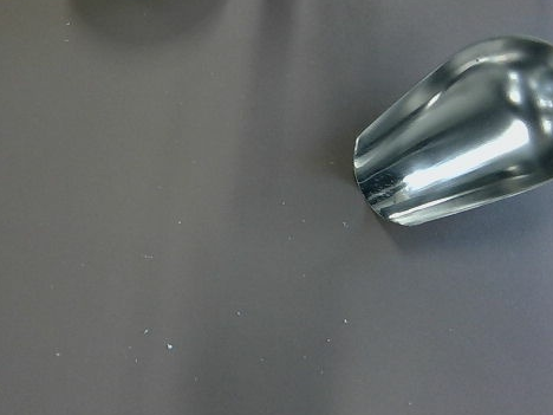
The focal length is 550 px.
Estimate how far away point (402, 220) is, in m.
0.356
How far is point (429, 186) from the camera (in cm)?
35.3
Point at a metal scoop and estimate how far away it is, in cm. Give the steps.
Pixel: (482, 133)
Endpoints: (476, 44), (523, 191)
Span in the image = sqrt((523 - 476)^2 + (191 - 44)^2) = 154 px
Real span ≈ 9.8 cm
Depth = focal length * real span / span in the image = 550 * 9.8 / 154 = 35.0 cm
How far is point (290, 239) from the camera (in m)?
0.375
